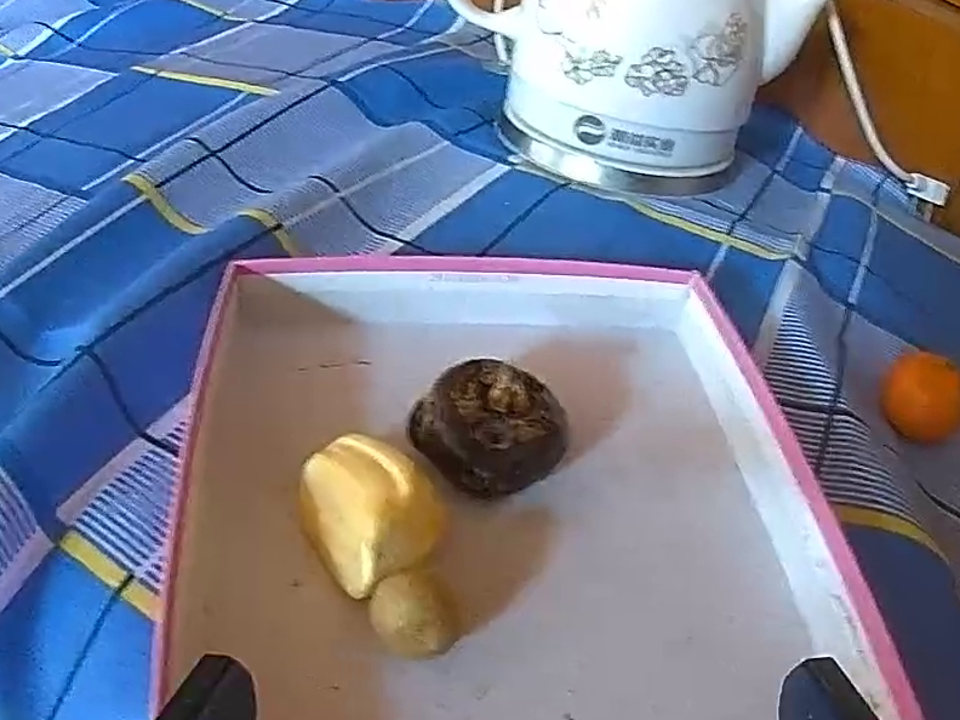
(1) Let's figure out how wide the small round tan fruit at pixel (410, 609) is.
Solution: 21 millimeters
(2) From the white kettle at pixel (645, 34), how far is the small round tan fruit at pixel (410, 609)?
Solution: 311 millimeters
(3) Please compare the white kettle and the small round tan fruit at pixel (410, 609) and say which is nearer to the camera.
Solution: The small round tan fruit
